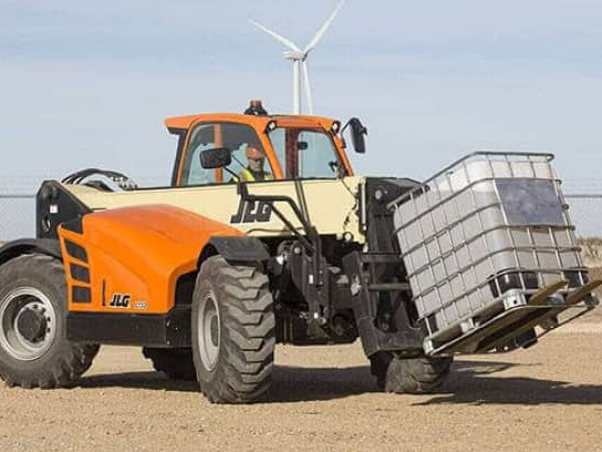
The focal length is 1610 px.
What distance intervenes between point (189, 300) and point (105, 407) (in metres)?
1.31

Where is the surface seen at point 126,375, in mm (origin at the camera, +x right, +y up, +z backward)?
(-1938, -1655, -17847)

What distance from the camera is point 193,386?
1609cm

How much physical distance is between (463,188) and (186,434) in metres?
3.00

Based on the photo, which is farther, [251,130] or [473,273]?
[251,130]

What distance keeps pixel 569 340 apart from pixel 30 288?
9566mm

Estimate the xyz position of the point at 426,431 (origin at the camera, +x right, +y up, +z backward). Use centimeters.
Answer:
(93, -152, -1186)

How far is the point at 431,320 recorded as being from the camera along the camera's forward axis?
13.1m

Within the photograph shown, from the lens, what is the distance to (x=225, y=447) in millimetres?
11022

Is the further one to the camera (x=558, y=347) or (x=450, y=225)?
(x=558, y=347)

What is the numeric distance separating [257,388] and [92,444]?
255 centimetres

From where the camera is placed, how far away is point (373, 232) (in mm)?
13724

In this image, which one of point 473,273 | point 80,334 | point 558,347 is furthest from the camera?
point 558,347

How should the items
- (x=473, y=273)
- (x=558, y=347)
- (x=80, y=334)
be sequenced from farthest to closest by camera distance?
(x=558, y=347)
(x=80, y=334)
(x=473, y=273)

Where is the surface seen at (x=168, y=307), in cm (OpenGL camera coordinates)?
(-118, -72, -1428)

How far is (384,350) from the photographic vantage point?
1332 cm

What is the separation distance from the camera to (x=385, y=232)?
13.7m

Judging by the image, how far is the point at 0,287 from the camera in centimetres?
1596

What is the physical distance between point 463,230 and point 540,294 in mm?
830

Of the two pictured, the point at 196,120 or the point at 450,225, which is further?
the point at 196,120

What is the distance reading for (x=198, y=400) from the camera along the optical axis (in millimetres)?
14328

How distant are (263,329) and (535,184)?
2.53 m

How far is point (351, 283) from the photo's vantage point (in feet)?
45.0
